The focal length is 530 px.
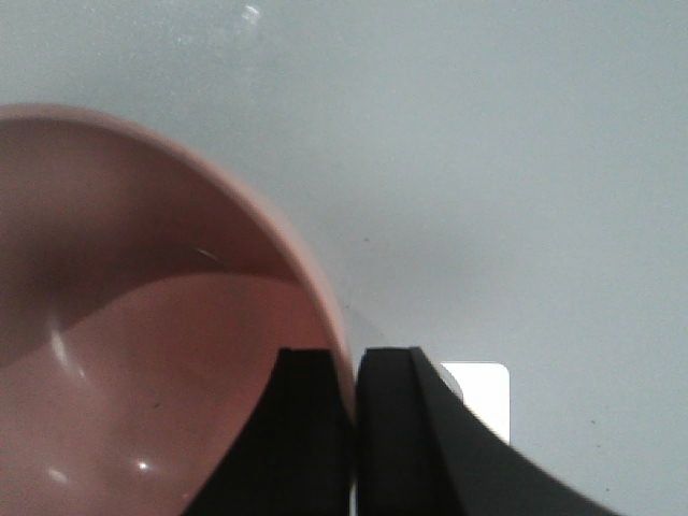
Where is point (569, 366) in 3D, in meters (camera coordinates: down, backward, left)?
(0.045, -0.199, -0.085)

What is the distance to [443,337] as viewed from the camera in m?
0.199

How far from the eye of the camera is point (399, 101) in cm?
19.9

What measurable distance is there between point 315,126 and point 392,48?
1.65 inches

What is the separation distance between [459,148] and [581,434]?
11.5 cm

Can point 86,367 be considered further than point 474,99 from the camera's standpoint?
No

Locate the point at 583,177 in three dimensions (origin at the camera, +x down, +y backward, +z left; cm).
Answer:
(-2.5, -19.9, -9.1)

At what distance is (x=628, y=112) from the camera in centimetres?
19.9

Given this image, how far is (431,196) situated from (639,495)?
0.135 m

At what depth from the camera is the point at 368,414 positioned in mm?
89

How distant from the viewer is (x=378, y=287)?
198 mm

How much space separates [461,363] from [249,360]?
81 millimetres

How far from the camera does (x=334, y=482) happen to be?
7.3 cm

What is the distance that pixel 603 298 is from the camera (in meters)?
0.199

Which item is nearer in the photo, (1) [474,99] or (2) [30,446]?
(2) [30,446]

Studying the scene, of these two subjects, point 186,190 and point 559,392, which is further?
point 559,392

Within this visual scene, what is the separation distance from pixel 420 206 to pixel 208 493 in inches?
5.71

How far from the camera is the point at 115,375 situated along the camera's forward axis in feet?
0.542

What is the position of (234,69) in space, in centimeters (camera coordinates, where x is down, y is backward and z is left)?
(-6.5, -19.6, 3.9)

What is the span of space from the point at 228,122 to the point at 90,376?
0.098 meters

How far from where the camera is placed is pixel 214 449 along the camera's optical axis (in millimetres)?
161
